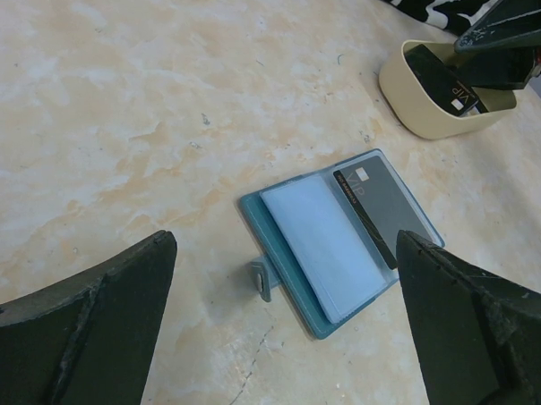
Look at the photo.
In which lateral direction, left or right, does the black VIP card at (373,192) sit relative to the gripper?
Right.
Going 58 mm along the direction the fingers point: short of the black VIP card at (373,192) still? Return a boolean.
True
